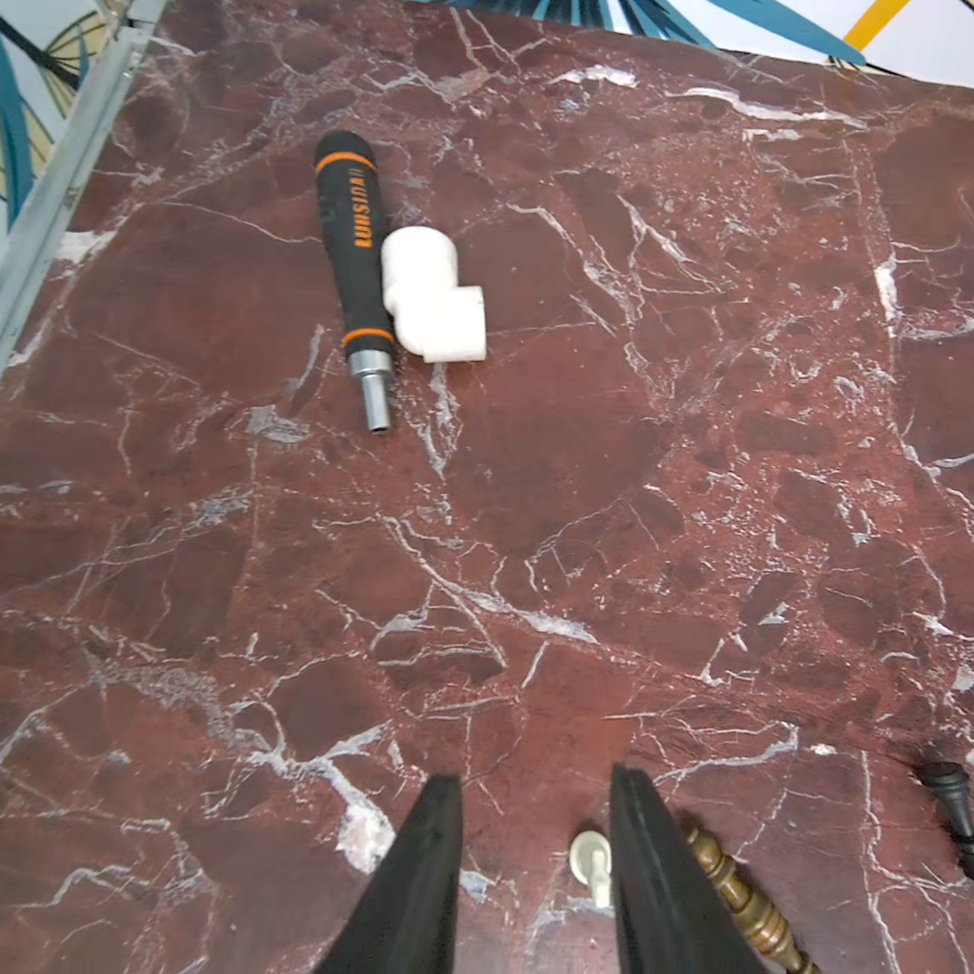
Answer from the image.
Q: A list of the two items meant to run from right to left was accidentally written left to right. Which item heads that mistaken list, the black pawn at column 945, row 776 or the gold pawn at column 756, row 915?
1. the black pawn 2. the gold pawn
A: 2
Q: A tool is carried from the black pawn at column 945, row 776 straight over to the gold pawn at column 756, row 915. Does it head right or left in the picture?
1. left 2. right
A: 1
